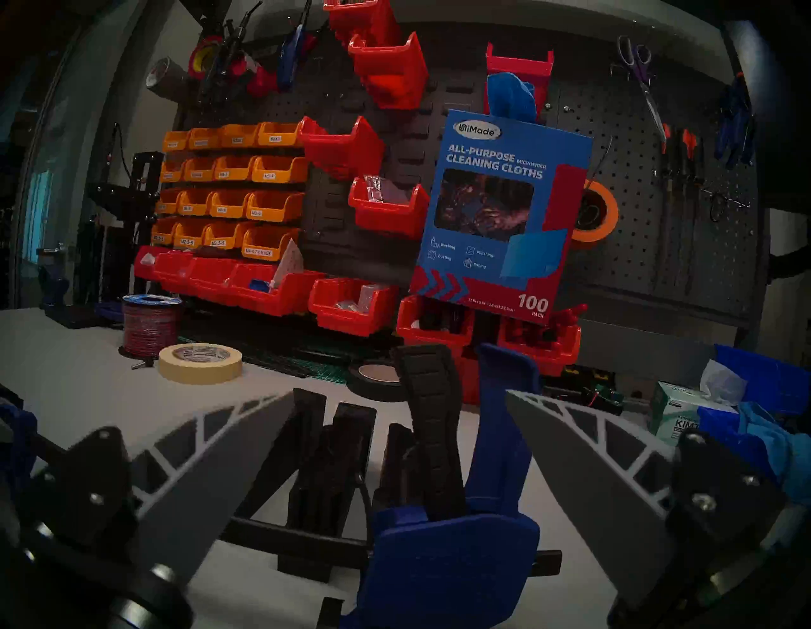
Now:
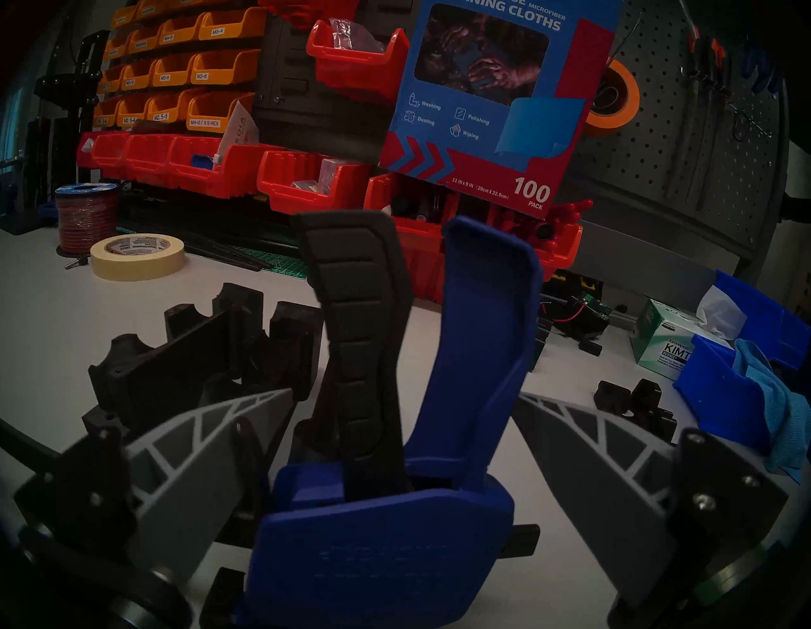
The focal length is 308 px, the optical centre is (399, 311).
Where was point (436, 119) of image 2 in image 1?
[452, 255]
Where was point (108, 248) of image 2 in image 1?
[174, 354]
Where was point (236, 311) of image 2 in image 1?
[308, 411]
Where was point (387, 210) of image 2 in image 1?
[415, 324]
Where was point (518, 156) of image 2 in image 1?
[519, 278]
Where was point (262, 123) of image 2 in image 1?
[306, 253]
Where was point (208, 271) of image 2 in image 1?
[262, 378]
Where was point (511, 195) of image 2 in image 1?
[516, 308]
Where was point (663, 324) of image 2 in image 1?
[670, 402]
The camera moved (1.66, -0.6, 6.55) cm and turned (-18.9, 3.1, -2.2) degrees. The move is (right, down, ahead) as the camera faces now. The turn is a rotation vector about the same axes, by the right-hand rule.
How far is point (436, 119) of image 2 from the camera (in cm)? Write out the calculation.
Same point in image 1: (452, 255)
Lens distortion: too large to triangulate
Estimated depth ≈ 28.0 cm
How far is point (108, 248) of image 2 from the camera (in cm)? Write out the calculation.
Same point in image 1: (174, 354)
Lens distortion: too large to triangulate
Estimated depth ≈ 32.6 cm
